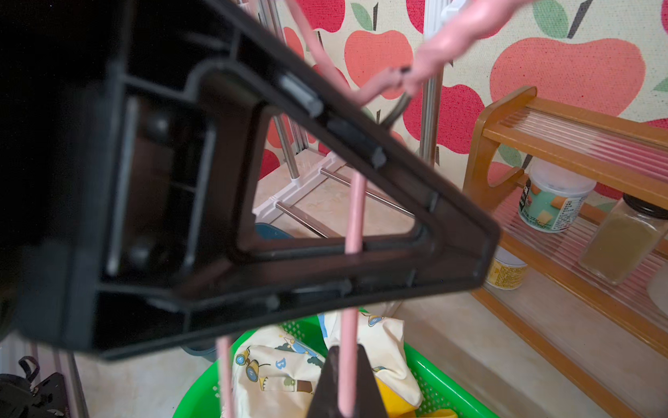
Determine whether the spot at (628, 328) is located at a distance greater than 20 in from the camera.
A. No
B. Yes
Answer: A
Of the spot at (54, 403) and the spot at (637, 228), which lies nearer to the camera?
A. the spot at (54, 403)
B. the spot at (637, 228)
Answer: B
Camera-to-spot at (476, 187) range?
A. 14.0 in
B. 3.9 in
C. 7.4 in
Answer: A
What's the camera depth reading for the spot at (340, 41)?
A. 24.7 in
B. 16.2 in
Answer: A
